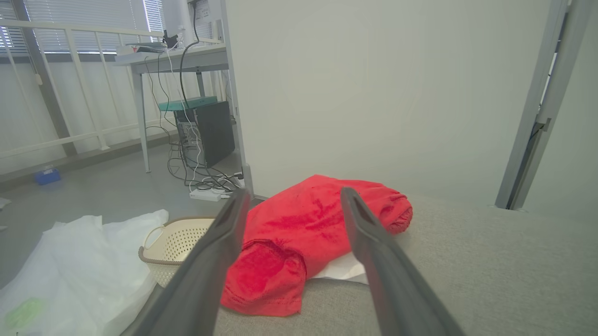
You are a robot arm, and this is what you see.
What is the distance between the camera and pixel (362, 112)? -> ~0.751m
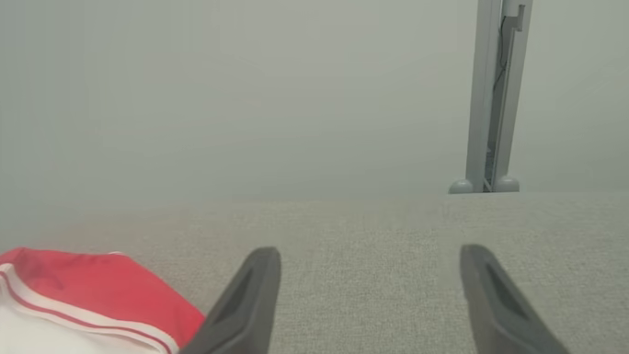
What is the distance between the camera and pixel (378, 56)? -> ~0.655m
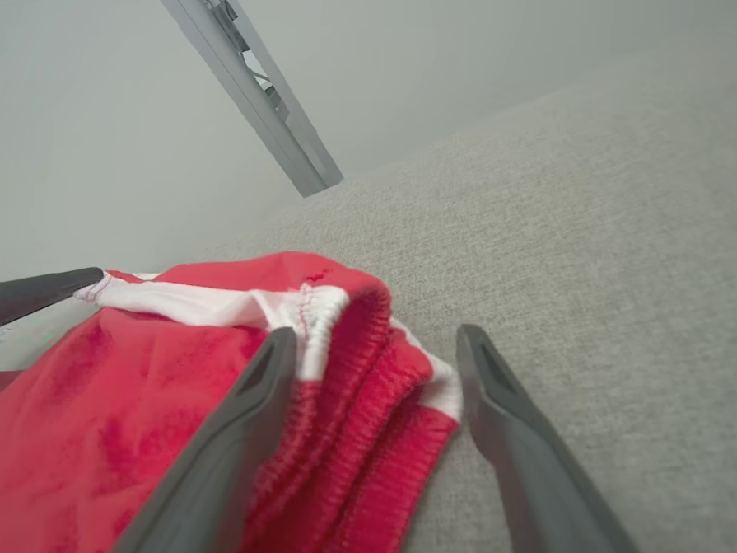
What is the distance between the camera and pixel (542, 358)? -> ~0.107m
